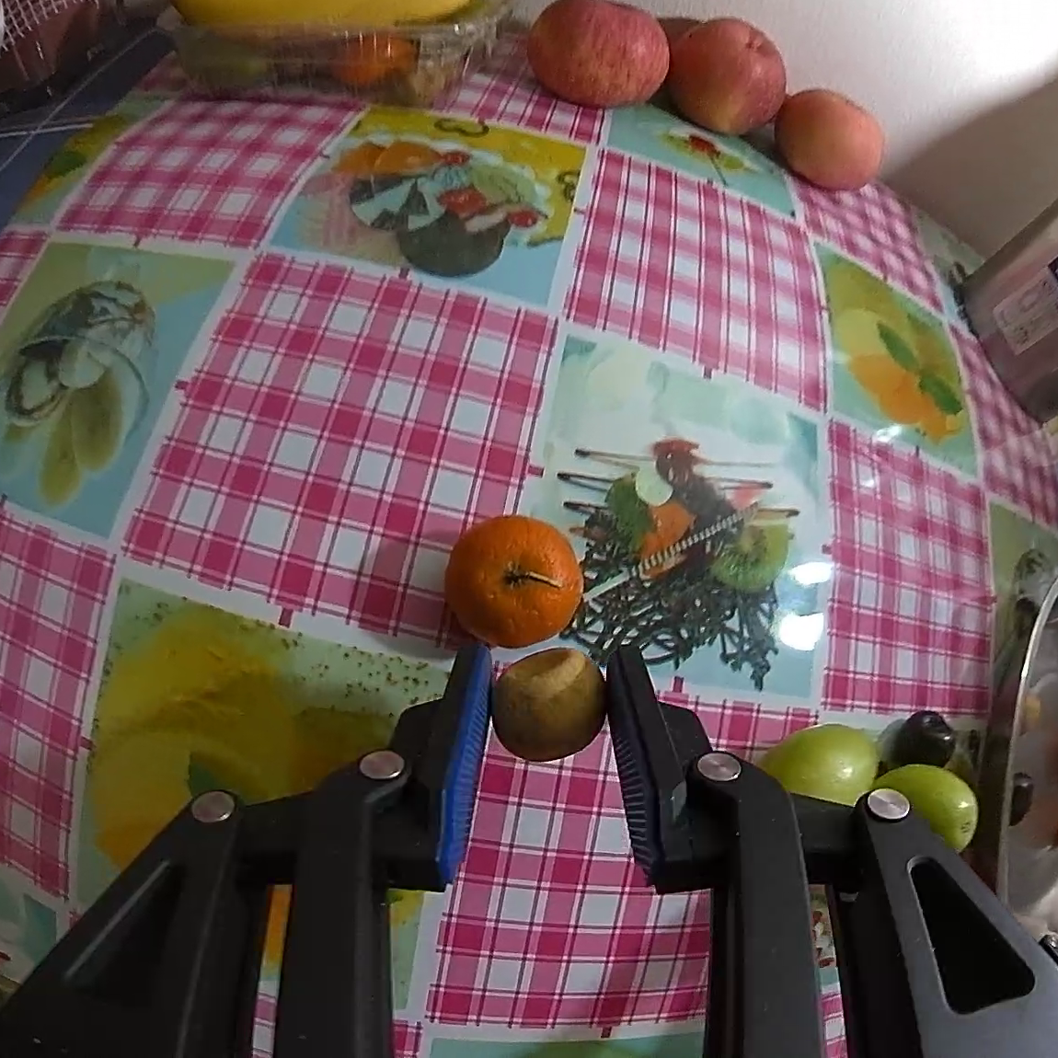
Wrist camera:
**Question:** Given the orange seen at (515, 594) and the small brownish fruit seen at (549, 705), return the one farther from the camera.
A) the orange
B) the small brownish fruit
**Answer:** A

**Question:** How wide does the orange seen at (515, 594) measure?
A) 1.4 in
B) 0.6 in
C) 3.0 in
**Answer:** A

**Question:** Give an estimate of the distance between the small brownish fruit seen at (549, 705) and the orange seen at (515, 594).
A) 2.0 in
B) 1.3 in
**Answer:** B

